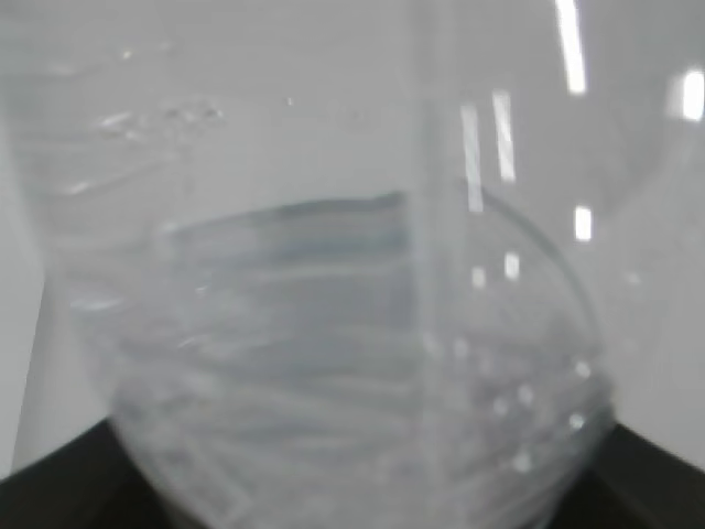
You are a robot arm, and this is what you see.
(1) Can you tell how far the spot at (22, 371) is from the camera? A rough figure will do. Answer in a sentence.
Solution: In this image, the depth of the spot at (22, 371) is roughly 37 centimetres.
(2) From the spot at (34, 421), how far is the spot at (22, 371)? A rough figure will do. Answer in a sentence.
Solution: In the real scene, the spot at (34, 421) and the spot at (22, 371) are separated by 4 centimetres, point to point.
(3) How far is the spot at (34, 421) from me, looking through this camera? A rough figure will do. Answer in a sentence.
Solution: The distance between the lens and the spot at (34, 421) is 35 centimetres.
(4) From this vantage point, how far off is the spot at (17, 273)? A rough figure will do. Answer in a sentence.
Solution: The depth at the spot at (17, 273) is 38 centimetres.
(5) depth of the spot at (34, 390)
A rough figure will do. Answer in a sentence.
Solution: The z-distance from the camera to the spot at (34, 390) is 35 centimetres.
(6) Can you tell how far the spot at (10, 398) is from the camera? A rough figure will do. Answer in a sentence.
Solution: The distance between the camera and the spot at (10, 398) comes out to 36 centimetres.
